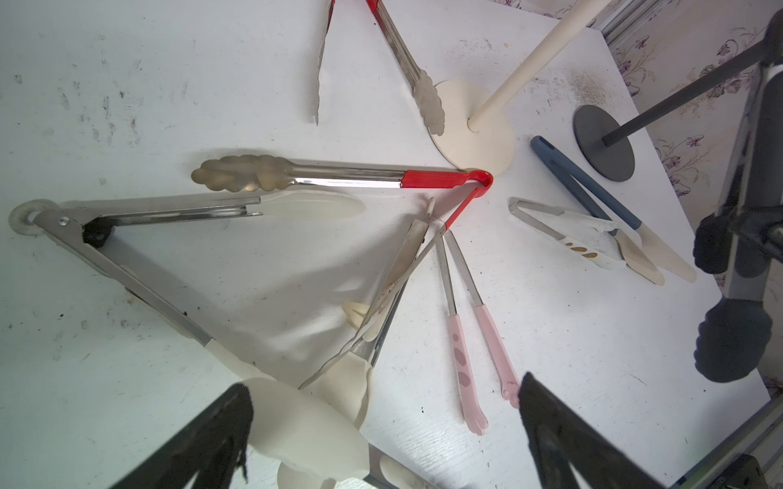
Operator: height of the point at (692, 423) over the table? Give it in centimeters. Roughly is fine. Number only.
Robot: 0
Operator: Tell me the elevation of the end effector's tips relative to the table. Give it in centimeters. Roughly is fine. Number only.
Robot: 15
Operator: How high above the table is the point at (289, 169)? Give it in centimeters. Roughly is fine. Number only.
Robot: 3
